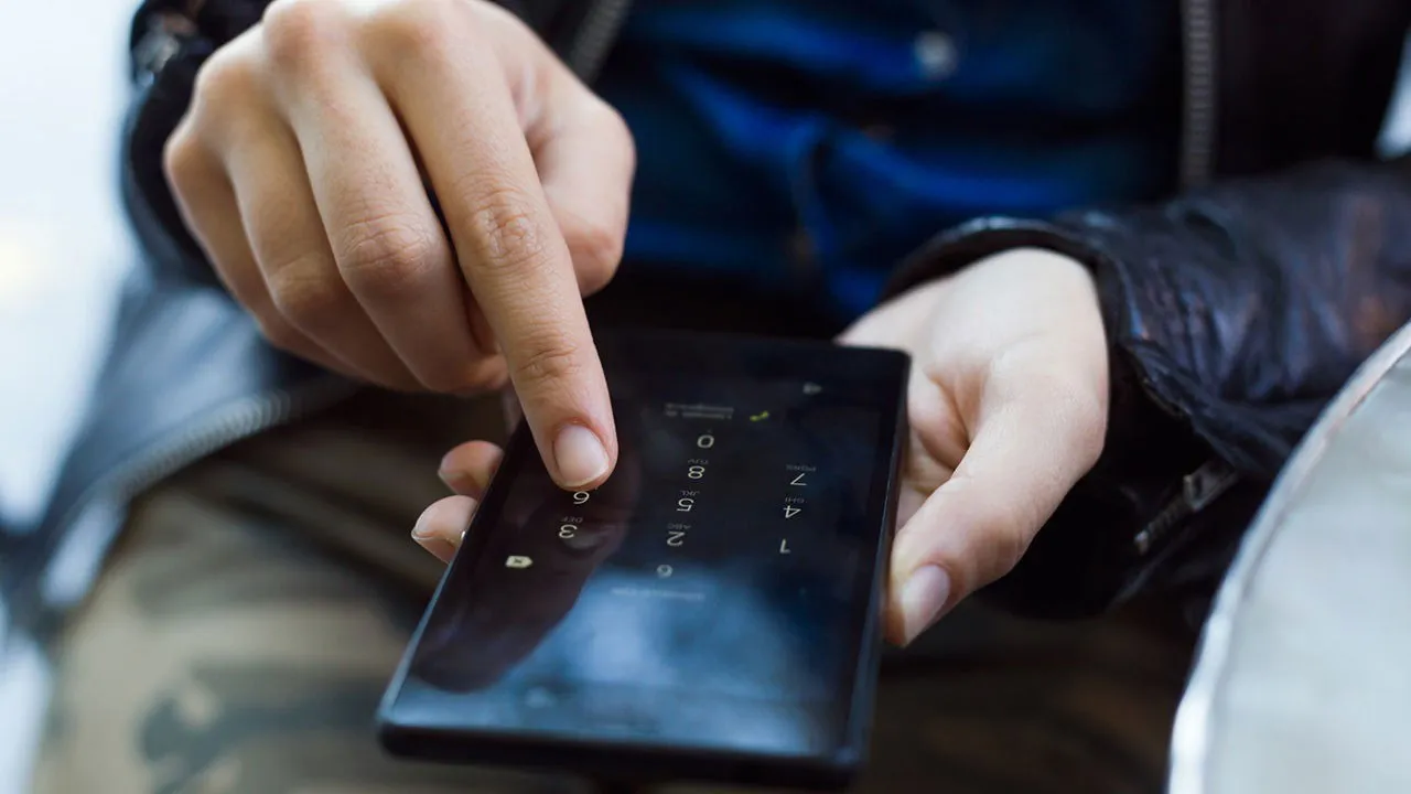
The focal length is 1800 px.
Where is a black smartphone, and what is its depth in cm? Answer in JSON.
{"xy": [675, 578], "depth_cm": 28.0}
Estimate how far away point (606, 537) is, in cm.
28.9
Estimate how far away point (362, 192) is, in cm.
29.5
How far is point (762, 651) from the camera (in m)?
0.265
